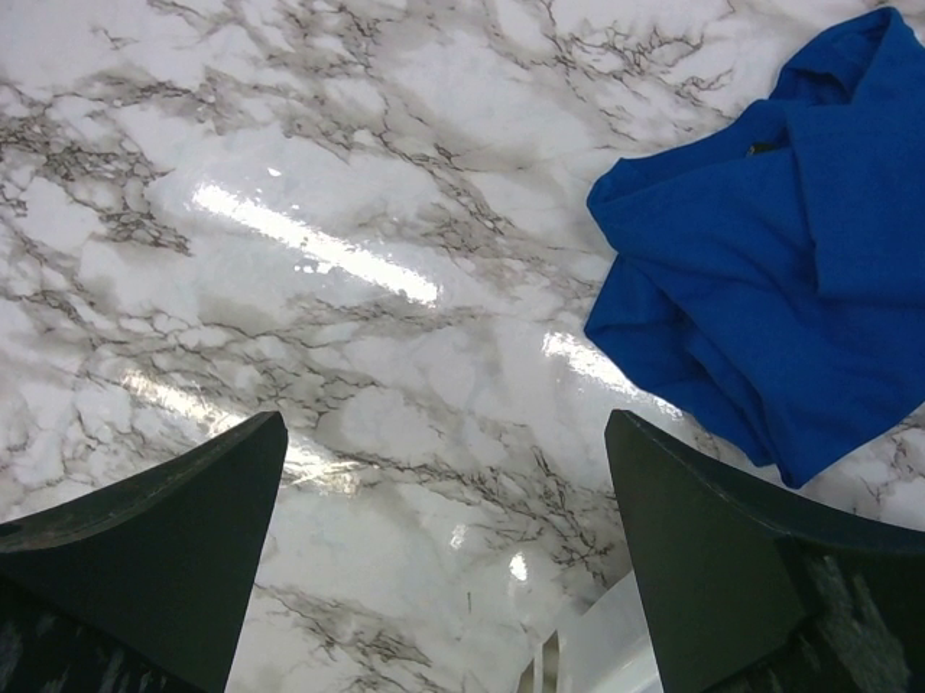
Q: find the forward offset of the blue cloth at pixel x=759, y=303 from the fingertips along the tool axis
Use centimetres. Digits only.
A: 12.7
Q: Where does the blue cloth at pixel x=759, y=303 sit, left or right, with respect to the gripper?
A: right
